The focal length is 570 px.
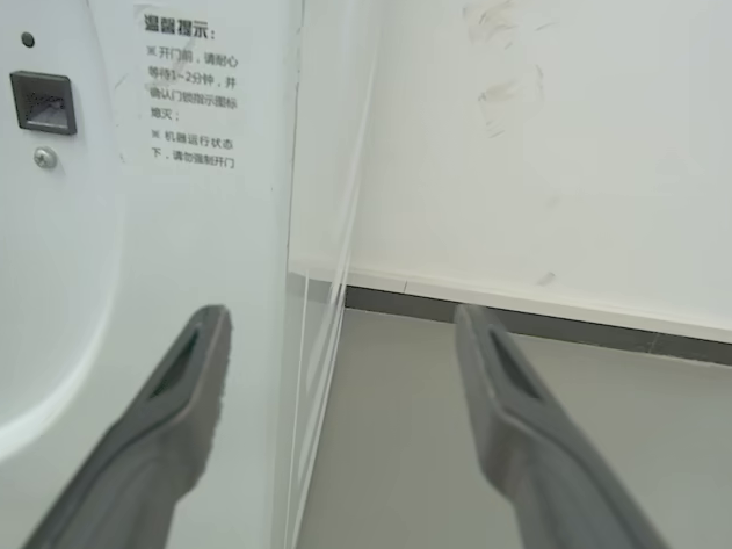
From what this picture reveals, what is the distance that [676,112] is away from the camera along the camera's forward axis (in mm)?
764

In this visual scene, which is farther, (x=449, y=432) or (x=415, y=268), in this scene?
(x=415, y=268)

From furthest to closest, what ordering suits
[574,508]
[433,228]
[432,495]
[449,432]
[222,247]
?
[433,228], [449,432], [432,495], [222,247], [574,508]

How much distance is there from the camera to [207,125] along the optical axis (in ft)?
0.637

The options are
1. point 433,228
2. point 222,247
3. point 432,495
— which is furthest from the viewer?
point 433,228

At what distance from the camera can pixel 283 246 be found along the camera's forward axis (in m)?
0.221

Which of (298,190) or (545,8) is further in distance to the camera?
(545,8)

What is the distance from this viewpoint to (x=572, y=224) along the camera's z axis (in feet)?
2.799

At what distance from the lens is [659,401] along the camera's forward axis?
2.793 feet

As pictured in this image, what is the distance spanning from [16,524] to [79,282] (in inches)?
7.56

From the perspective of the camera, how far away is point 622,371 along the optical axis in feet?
2.951

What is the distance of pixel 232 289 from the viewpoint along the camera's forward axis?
228 millimetres

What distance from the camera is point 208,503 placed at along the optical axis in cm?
30.3

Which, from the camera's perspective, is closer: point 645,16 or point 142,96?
point 142,96

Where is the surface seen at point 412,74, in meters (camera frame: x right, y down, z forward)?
(0.061, -0.269, 0.782)

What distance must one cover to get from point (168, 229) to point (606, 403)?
778mm

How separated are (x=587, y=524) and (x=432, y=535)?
612 millimetres

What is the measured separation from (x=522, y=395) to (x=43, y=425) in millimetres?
280

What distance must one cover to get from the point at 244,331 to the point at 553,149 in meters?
0.673

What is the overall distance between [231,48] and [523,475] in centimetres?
15.5

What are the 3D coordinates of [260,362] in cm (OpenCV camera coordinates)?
(-4.6, 3.8, 24.8)

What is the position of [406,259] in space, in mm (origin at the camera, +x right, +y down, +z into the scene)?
(63, -25, 921)

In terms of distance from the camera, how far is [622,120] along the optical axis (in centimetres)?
77.7
